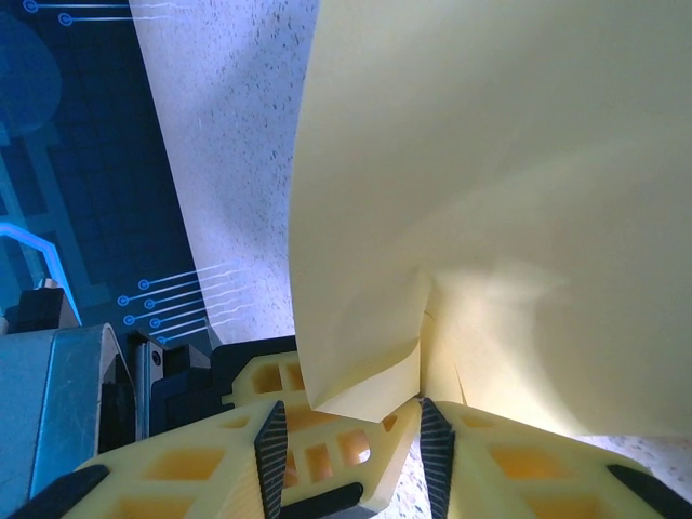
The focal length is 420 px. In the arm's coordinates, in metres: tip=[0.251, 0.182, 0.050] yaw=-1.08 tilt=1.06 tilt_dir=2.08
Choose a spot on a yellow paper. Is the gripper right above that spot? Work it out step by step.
Yellow paper: at (493, 148)
Where the gripper would land: (500, 355)
Gap right in the image ≈ -0.012 m
Gap up in the image ≈ 0.053 m
Image right, in the arm's axes = (cos(yaw), sin(yaw)) = (cos(-1.08), sin(-1.08)) = (0.471, -0.882)
Image up, in the arm's axes = (-sin(yaw), cos(yaw)) = (0.882, 0.471)
Move = gap right × image right + gap up × image up = -0.012 × (0.471, -0.882) + 0.053 × (0.882, 0.471) = (0.041, 0.036) m
New position = tip + move = (0.251, 0.182) + (0.041, 0.036) = (0.292, 0.218) m
Length of the move = √(0.041² + 0.036²) = 0.055 m
Lined up (within 0.02 m)? 0.055 ≥ 0.02, so no
